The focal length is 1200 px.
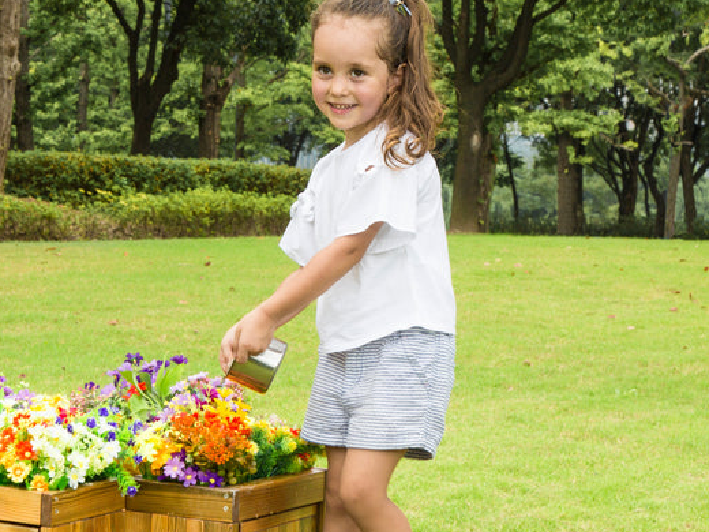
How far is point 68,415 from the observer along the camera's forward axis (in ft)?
11.2

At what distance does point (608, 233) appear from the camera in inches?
1924

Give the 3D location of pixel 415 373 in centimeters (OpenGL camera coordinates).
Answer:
(17, -30, -337)

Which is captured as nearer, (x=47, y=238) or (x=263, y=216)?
(x=47, y=238)

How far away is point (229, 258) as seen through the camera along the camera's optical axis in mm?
15550

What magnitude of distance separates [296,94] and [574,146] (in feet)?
33.6

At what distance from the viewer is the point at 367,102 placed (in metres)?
3.45

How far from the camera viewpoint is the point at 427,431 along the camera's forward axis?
3355mm

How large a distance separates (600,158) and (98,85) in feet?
69.6

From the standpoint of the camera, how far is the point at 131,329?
33.8 ft

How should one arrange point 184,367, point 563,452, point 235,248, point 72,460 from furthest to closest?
1. point 235,248
2. point 563,452
3. point 184,367
4. point 72,460

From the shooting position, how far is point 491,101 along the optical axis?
115ft

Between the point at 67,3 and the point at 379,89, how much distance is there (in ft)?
94.1

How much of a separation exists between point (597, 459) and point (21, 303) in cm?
665

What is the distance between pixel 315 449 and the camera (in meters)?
3.75

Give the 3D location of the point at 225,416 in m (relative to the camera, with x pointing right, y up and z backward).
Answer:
(-0.38, -0.44, -3.48)

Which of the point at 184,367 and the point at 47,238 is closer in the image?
the point at 184,367

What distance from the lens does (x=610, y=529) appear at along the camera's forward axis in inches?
208

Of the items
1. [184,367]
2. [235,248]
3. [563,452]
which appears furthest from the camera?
[235,248]

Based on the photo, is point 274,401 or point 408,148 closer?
point 408,148

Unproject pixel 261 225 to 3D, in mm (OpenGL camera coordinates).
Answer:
(-1707, 731, -21742)

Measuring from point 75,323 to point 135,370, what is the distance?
6766mm

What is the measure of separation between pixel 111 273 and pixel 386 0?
1063 cm
